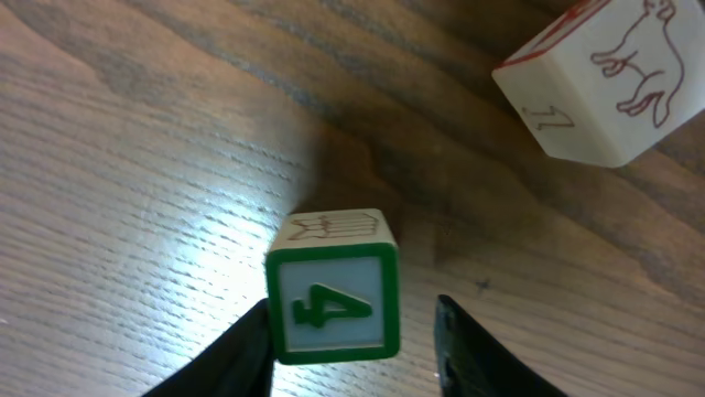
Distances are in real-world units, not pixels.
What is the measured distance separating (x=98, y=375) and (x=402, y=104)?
13.3 cm

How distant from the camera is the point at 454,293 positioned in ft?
0.375

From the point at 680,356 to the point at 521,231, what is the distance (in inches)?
2.91

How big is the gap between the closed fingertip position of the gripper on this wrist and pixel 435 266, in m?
0.035

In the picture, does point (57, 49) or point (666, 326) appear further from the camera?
point (666, 326)

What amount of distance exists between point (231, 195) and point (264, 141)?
1.9 cm

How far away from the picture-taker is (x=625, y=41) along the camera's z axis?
70 mm

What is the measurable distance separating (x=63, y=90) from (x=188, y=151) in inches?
1.50

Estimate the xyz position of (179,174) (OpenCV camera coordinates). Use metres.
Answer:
(-0.050, -0.007, 0.105)

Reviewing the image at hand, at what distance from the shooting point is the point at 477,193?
0.352 feet

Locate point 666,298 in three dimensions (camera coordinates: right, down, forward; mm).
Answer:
(104, 33, 116)

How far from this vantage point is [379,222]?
0.095m

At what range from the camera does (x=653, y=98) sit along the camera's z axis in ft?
0.238

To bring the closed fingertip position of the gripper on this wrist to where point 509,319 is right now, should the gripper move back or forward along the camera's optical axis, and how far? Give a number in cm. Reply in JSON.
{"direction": "forward", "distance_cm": 2.2}

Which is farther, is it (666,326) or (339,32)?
(666,326)

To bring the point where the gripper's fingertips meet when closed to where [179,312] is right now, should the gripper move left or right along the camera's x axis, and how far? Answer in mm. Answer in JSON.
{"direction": "left", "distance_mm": 55}

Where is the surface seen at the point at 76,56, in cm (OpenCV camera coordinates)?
(-7.5, -3.9, 9.8)

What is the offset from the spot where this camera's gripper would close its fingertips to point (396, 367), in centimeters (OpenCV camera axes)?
(1.6, 2.3, 2.5)

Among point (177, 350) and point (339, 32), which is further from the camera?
point (177, 350)

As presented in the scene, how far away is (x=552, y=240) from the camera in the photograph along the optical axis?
0.111 meters

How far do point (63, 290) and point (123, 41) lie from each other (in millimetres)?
80

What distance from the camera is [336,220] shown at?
9.9 centimetres

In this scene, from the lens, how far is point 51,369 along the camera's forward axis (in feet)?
0.389

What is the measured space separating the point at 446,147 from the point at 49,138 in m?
0.115

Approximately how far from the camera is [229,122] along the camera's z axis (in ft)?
0.335
